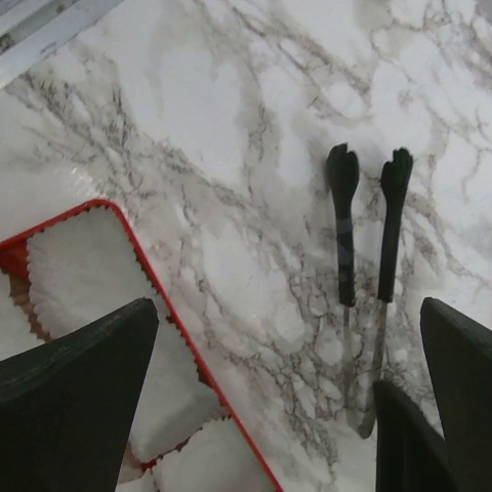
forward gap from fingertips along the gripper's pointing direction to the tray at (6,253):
0.09 metres
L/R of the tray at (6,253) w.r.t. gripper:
left
